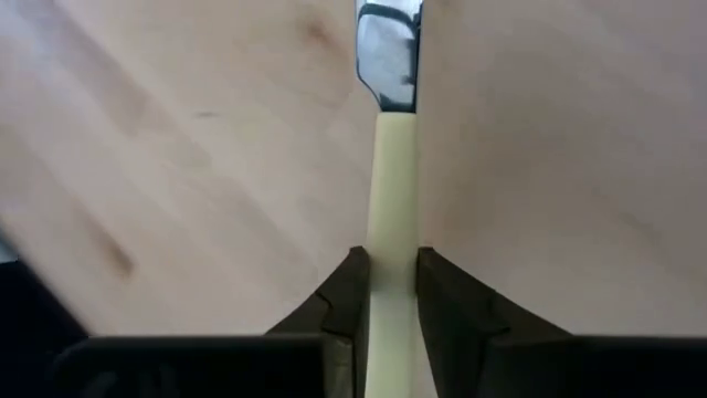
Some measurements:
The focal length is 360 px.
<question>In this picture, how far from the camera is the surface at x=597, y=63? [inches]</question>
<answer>4 inches, roughly.</answer>
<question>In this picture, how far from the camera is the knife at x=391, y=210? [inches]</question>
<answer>4 inches, roughly.</answer>
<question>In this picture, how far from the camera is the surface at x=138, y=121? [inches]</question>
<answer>7 inches, roughly.</answer>
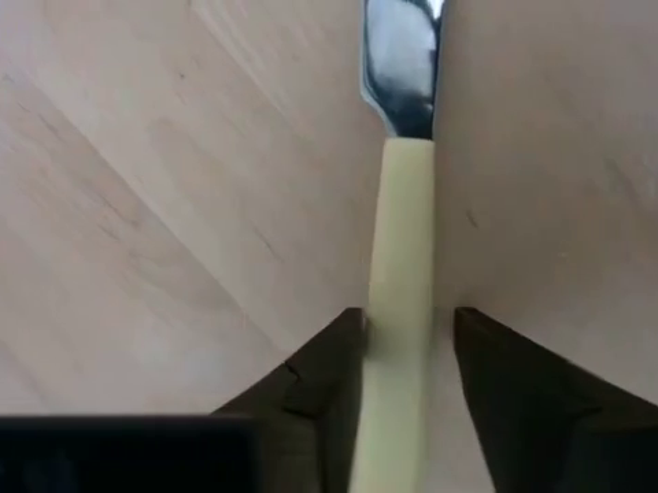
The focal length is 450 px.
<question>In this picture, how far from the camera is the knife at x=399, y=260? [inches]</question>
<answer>4 inches, roughly.</answer>
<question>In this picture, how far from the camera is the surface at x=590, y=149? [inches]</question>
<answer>3 inches, roughly.</answer>
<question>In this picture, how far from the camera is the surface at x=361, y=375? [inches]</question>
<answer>4 inches, roughly.</answer>
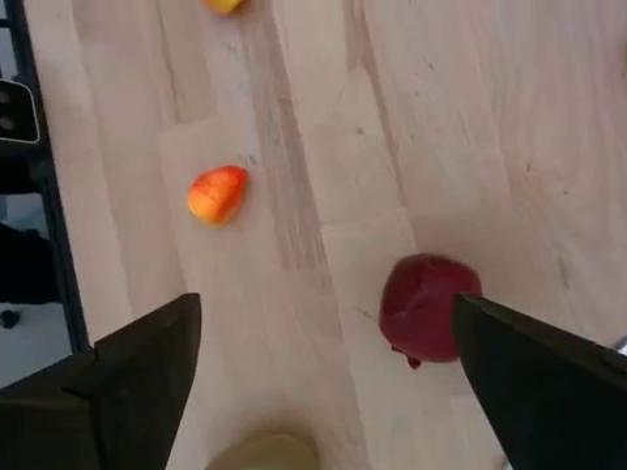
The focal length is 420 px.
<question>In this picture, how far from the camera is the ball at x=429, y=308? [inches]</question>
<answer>7 inches, roughly.</answer>
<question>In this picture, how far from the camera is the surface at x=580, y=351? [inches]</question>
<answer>3 inches, roughly.</answer>
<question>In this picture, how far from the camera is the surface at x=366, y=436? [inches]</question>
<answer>9 inches, roughly.</answer>
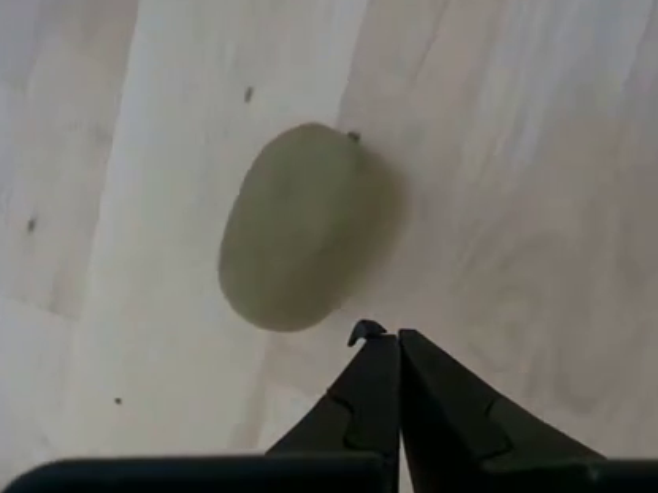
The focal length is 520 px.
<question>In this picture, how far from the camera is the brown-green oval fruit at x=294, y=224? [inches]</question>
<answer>6 inches, roughly.</answer>
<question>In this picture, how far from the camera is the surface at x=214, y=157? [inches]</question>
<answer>8 inches, roughly.</answer>
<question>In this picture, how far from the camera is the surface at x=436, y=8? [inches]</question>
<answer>7 inches, roughly.</answer>
